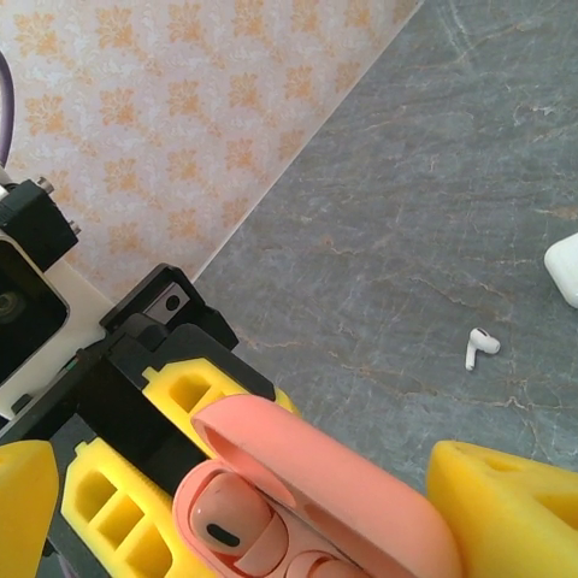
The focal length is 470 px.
Query: I'm trying to figure out which is closer to the gripper's fingertips, the white stemmed earbud at pixel (479, 340) or the small salmon-pink stemmed earbud at pixel (233, 520). Which is it?
Result: the small salmon-pink stemmed earbud
Query: Is it more than 1 cm in a straight line from the gripper's fingertips to the salmon-pink case at pixel (343, 508)? Write 1 for yes and 0 for no.
Result: 1
